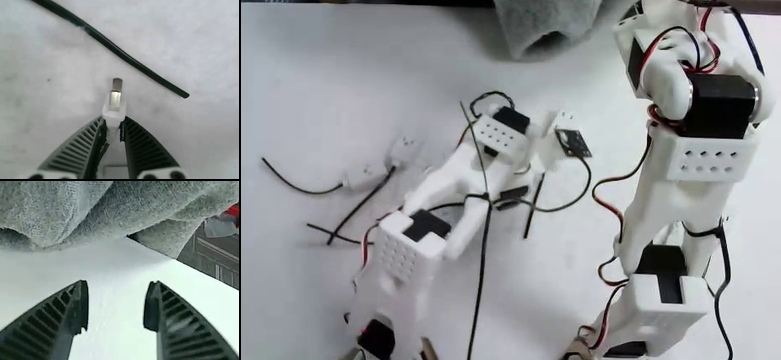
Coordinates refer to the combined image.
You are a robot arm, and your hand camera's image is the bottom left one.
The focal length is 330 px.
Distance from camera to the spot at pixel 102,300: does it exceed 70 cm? Nope
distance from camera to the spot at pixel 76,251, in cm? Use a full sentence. Measured from the camera, the spot at pixel 76,251 is 46.1 cm away.
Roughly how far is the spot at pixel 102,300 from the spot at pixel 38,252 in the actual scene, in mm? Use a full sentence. The Euclidean distance from the spot at pixel 102,300 to the spot at pixel 38,252 measures 106 mm.
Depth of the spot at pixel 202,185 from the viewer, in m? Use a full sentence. The depth of the spot at pixel 202,185 is 0.277 m.
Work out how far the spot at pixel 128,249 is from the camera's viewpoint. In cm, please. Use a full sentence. The spot at pixel 128,249 sits 50.2 cm from the camera.
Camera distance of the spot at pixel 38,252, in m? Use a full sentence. From the lens, the spot at pixel 38,252 is about 0.436 m away.
